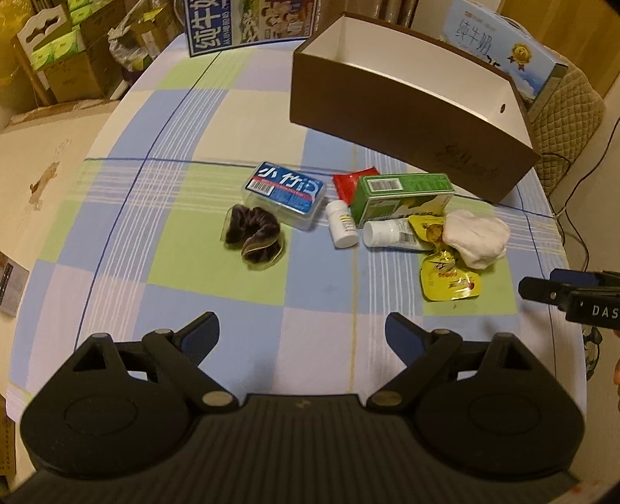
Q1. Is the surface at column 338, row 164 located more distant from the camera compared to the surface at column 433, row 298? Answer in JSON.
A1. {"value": true}

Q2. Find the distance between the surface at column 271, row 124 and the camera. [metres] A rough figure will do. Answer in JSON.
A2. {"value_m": 0.39}

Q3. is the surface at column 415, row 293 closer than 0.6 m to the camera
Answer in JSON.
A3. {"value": true}

